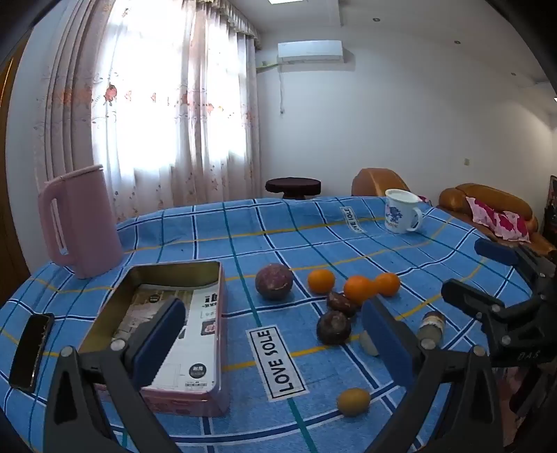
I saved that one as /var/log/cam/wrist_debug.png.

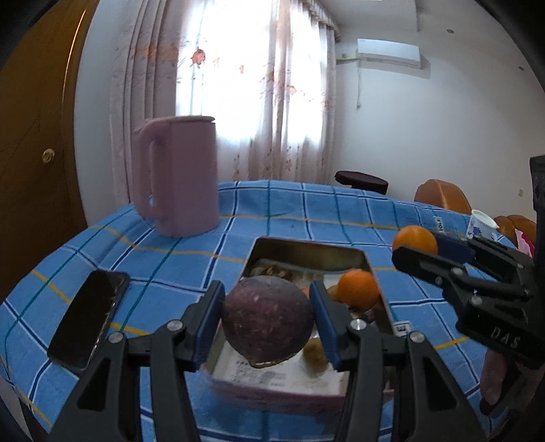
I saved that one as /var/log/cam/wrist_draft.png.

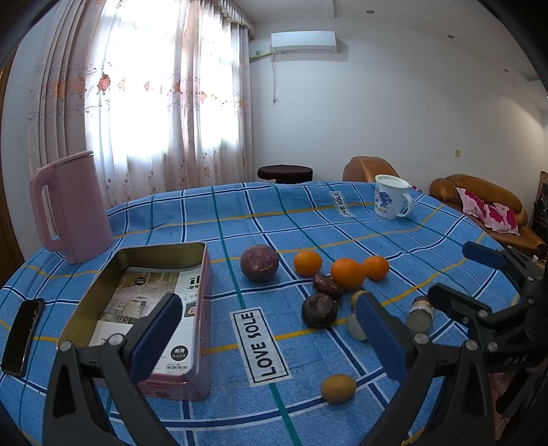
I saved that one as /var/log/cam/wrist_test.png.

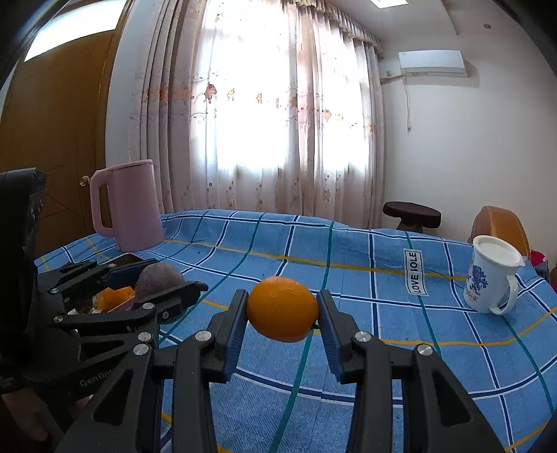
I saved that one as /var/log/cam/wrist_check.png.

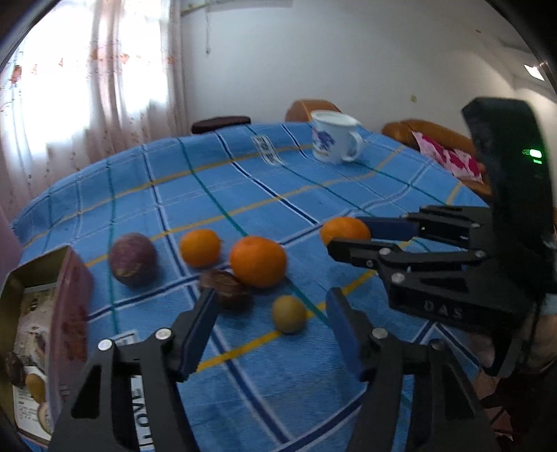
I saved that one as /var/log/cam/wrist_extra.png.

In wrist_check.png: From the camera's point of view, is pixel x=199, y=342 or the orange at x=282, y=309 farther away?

The orange at x=282, y=309

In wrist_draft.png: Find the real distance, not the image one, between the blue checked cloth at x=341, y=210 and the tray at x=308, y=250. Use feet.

Approximately 0.7 ft

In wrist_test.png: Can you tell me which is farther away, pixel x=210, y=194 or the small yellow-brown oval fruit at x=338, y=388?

Pixel x=210, y=194

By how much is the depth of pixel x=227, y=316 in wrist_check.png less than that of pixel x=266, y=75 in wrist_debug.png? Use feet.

6.8 ft

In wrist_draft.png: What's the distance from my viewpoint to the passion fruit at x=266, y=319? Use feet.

Approximately 0.3 ft

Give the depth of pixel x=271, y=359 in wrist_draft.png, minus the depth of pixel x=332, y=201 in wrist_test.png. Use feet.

-1.4 ft

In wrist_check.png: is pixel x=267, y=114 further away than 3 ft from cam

Yes

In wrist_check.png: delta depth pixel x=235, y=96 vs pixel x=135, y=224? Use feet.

Approximately 2.0 ft

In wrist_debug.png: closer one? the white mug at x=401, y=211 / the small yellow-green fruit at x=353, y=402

The small yellow-green fruit

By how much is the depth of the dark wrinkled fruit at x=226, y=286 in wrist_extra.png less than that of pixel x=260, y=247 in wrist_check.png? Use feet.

0.9 ft

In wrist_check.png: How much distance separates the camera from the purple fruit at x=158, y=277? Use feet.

Approximately 0.4 ft

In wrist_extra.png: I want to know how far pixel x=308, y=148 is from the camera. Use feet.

Approximately 1.5 ft

